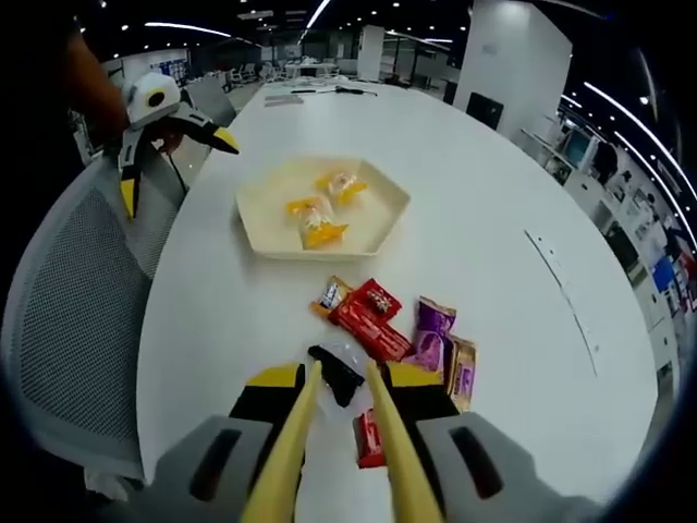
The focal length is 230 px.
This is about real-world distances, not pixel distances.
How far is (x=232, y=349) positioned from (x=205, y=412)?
0.066 meters

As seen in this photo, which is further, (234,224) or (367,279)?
(234,224)

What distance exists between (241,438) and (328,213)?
0.259 meters

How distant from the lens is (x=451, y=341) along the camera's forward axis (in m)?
0.179

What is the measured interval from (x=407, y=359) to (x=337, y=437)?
85 mm

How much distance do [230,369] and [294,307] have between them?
0.275ft

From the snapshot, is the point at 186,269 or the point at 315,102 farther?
the point at 315,102

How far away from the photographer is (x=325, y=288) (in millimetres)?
224

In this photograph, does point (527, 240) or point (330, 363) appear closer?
point (330, 363)

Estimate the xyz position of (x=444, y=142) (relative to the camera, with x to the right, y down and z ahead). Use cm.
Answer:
(28.4, -34.5, 53.8)

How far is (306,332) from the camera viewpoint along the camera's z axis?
19.4cm

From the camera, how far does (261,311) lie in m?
0.203

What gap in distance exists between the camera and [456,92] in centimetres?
223.0

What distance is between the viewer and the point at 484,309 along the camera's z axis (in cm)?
22.0

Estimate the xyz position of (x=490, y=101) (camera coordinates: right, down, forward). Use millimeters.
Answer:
(1623, -1803, 1667)

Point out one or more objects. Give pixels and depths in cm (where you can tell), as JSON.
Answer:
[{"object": "cream hexagonal tray", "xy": [261, 229], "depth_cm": 25.9}, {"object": "red packet", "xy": [370, 321], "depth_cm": 18.9}, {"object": "white table", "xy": [479, 196], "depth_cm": 37.0}, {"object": "grey mesh chair", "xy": [65, 327]}]

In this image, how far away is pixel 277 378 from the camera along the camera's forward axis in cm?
8.6

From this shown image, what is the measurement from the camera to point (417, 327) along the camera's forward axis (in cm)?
20.4
